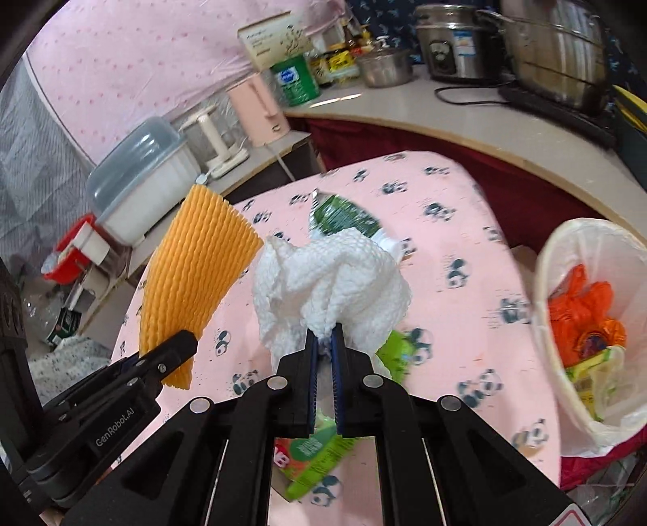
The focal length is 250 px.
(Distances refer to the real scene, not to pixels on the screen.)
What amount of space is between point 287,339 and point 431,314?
0.143 meters

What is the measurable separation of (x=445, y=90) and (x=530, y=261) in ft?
1.508

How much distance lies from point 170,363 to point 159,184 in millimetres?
706

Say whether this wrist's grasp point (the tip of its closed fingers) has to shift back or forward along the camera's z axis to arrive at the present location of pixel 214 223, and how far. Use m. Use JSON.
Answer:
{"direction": "forward", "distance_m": 0.022}

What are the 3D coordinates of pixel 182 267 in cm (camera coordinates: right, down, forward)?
(-8.9, -0.3, 13.9)

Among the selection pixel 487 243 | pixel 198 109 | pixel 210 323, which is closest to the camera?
pixel 487 243

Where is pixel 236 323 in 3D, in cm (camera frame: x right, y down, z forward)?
(-10.7, 6.2, 28.5)

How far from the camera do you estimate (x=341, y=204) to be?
0.310 metres

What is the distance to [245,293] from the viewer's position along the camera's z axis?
31.2 centimetres

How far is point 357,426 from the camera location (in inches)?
2.57

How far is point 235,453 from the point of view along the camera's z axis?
0.158ft

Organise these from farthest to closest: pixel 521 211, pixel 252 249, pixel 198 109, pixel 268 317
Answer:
pixel 198 109 > pixel 521 211 > pixel 252 249 > pixel 268 317

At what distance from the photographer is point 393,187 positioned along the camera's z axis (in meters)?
0.328

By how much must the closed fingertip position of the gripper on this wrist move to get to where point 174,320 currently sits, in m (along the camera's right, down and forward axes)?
(-0.097, -0.006, 0.008)

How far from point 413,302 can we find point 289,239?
0.636ft

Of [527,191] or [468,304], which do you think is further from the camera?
[527,191]

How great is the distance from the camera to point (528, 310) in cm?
16.5

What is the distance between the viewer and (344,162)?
32.09 inches

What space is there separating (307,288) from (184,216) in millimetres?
98

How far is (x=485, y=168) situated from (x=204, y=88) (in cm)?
94.4

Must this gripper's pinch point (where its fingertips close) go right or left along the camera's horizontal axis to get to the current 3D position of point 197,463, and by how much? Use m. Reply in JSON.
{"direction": "left", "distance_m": 0.035}

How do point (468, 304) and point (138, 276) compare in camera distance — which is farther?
point (138, 276)

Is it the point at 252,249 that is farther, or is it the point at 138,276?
the point at 138,276

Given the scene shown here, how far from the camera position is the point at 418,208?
0.939ft

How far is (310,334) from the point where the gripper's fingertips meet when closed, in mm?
24

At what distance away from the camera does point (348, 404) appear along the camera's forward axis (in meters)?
0.072

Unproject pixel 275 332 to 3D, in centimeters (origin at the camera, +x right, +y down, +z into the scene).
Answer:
(-2.6, 3.1, 12.5)
